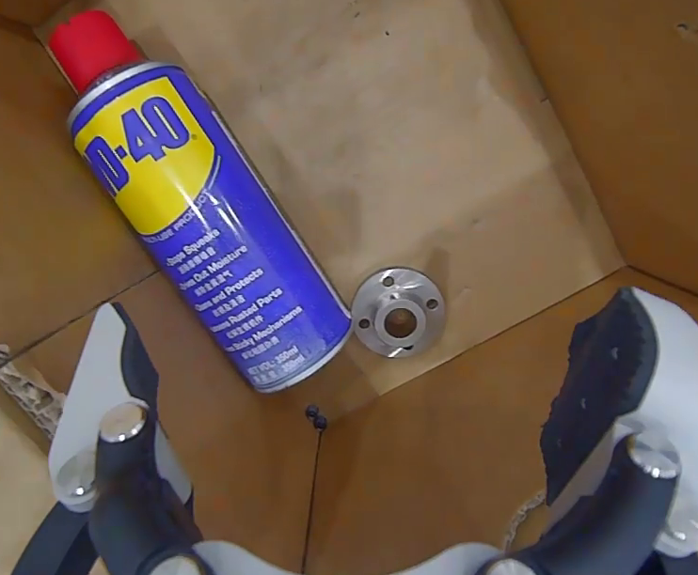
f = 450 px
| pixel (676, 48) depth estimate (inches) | 5 |
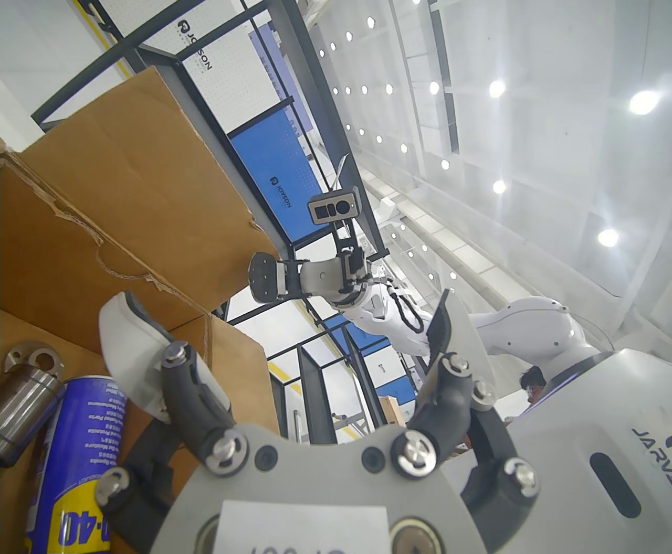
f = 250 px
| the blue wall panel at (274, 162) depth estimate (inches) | 104 |
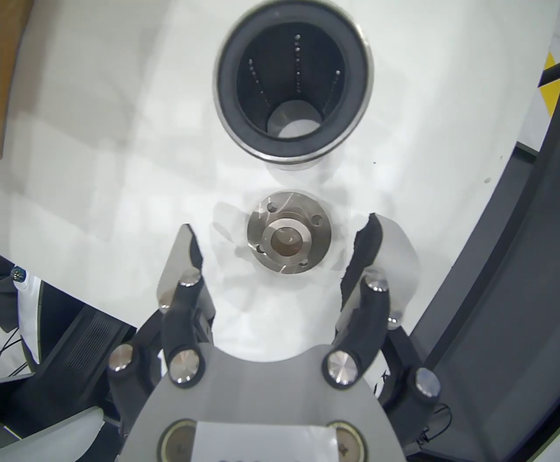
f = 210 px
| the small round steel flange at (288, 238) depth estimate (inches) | 5 |
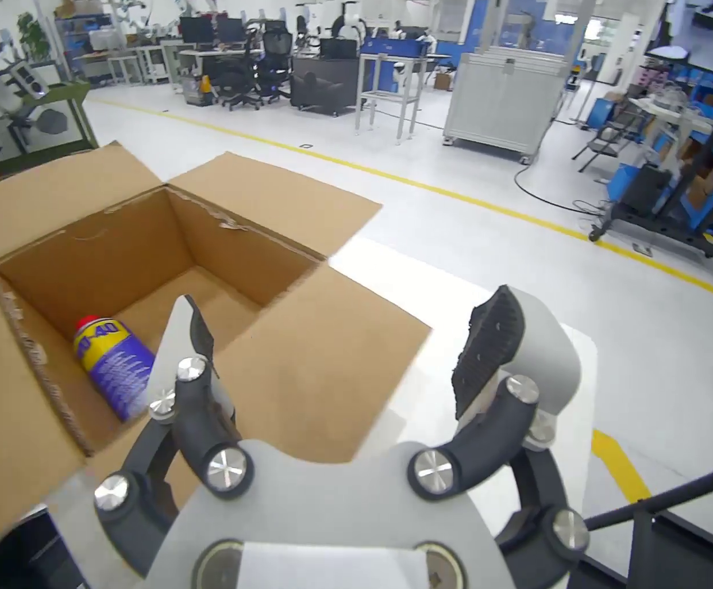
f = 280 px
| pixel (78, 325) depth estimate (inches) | 12 |
